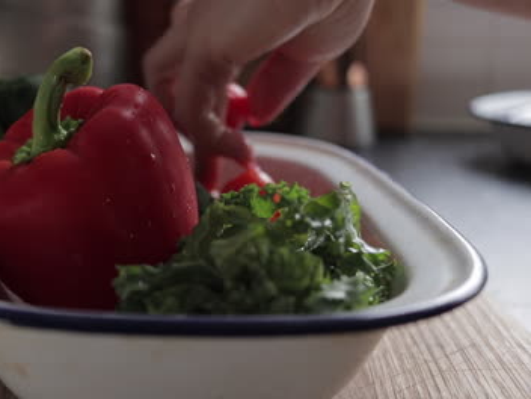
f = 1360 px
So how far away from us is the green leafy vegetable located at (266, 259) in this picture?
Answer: About 0.485 m from the camera.
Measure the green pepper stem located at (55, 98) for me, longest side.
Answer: around 0.050 m
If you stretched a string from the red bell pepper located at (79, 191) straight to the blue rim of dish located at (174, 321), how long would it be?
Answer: roughly 0.119 m
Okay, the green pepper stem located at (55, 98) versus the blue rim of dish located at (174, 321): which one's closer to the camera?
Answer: The blue rim of dish is nearer.
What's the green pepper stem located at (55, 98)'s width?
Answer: I'd say 0.011 m.
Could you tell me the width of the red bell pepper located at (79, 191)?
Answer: Maybe 0.084 m.
